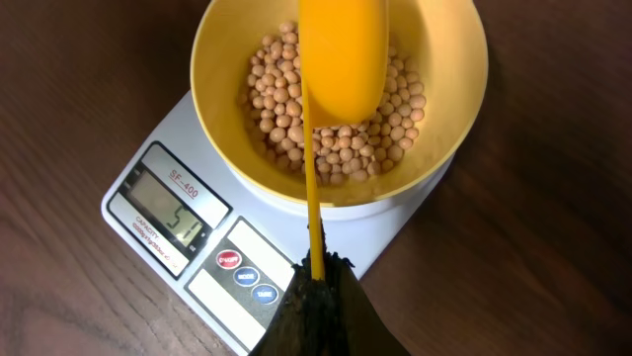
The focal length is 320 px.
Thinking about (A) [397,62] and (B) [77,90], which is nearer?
(A) [397,62]

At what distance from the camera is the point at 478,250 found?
0.19 m

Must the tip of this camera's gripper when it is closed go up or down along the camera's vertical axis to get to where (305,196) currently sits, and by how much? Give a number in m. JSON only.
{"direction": "up", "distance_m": 0.027}

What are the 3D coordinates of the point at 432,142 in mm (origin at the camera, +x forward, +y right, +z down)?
(142, 53, -15)

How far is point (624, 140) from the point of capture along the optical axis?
190 mm

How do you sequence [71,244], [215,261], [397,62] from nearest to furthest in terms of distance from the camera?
[397,62]
[215,261]
[71,244]

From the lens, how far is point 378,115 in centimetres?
16.0

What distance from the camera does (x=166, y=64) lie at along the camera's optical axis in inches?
9.00

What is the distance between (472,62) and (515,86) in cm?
10.1

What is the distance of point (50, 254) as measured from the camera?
0.21 metres

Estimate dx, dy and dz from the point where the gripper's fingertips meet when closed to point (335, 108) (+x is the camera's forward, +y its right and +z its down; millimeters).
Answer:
(17, 8, -58)

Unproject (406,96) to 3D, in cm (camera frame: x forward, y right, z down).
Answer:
(16.2, 4.7, -4.0)

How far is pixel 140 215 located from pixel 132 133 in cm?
6.4

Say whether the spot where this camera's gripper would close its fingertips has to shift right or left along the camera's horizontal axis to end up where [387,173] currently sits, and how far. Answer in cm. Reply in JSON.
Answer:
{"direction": "right", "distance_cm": 3.6}

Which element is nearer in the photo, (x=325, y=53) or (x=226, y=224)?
(x=325, y=53)

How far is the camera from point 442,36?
0.465ft

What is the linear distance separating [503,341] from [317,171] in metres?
0.14

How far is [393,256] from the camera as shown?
192 mm

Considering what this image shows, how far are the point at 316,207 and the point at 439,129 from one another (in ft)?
0.27

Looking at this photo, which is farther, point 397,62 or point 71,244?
point 71,244

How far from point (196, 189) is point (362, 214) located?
0.322 feet

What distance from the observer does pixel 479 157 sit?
197 mm

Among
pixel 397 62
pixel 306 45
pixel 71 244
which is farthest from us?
pixel 71 244

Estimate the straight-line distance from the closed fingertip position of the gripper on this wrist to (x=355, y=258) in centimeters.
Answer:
8.2

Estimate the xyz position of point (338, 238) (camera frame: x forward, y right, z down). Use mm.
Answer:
(174, 14, 34)

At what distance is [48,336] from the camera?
20.5 centimetres

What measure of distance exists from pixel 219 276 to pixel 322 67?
0.442 feet
